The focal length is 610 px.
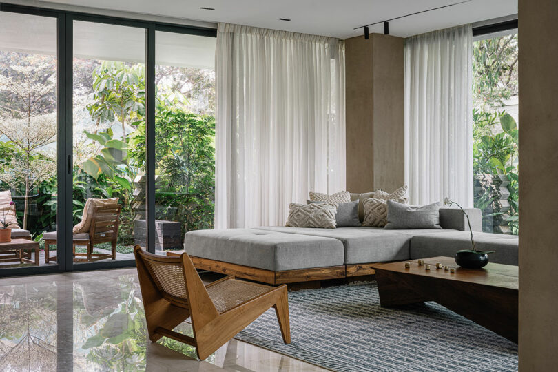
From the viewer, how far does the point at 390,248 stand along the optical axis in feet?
17.9

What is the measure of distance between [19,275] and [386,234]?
3546mm

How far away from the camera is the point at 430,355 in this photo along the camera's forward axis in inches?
124

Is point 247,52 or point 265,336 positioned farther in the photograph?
point 247,52

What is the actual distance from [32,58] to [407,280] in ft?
14.0

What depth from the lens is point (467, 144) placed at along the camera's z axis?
271 inches

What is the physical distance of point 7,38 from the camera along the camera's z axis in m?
5.87

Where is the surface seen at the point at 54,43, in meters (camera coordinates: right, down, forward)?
(-2.27, -1.43, 6.12)

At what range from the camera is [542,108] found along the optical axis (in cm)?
225

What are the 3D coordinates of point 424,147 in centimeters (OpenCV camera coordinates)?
(175, -46, 732)

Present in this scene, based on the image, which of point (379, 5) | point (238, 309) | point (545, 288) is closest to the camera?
point (545, 288)

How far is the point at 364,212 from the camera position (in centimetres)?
655

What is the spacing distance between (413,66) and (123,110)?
11.6ft

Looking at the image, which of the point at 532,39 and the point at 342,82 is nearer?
the point at 532,39

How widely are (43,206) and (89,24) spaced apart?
1.95 metres

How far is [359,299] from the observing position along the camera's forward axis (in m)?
4.67

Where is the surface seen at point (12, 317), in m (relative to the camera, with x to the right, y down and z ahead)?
(-1.80, 0.89, 4.08)

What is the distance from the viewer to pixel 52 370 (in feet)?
9.68

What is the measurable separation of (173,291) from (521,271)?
1784mm

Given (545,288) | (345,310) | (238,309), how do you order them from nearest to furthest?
(545,288) < (238,309) < (345,310)

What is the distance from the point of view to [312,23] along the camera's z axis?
6832 mm

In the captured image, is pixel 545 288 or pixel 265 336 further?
pixel 265 336

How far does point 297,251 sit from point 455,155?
116 inches
